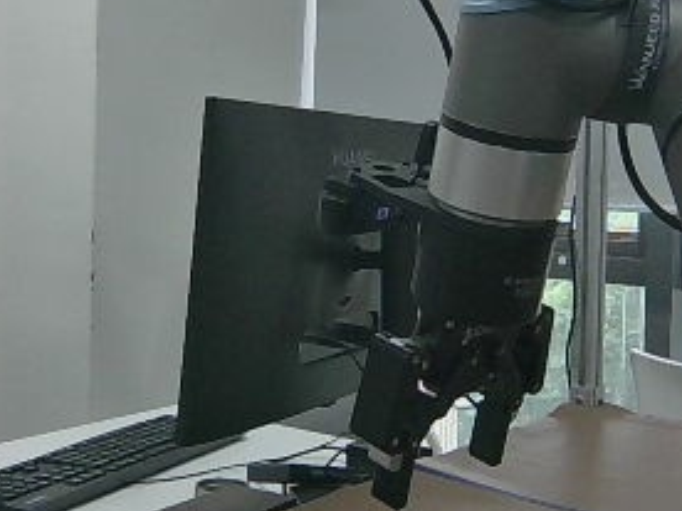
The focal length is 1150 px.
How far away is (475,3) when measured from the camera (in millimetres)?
548

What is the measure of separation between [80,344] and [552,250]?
194.8 cm

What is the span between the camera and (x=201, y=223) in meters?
1.015

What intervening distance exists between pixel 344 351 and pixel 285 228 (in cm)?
20.4

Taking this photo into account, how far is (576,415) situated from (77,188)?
1.422m

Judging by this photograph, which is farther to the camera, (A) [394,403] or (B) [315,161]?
(B) [315,161]

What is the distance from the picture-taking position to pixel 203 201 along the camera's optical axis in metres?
1.015

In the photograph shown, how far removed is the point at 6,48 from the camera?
99.82 inches

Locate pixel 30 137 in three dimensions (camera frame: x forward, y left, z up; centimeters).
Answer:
(250.5, 67.6, 25.9)

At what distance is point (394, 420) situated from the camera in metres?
0.630

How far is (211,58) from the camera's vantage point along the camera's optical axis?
105.72 inches

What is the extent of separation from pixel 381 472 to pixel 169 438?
3.030 feet

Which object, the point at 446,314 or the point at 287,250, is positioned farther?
the point at 287,250

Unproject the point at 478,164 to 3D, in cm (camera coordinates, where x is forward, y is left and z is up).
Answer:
(56.5, -6.8, 4.5)

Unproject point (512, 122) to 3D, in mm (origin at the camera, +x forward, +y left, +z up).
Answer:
(552, -83, 65)

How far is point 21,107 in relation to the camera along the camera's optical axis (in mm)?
2515

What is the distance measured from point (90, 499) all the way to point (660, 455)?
63.1cm

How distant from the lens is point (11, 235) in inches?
100.14

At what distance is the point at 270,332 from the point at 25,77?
1573 mm

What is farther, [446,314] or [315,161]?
[315,161]

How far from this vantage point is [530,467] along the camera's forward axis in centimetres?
111.0
